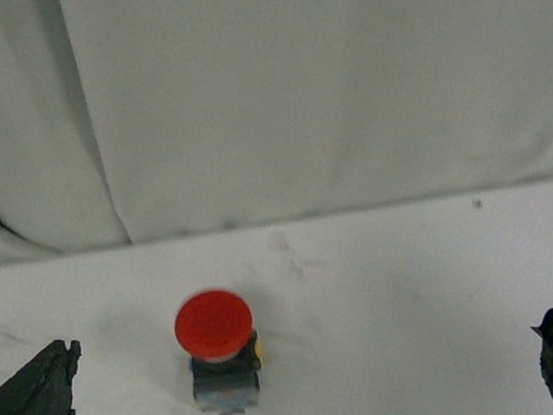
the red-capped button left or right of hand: left
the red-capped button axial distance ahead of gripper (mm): 139
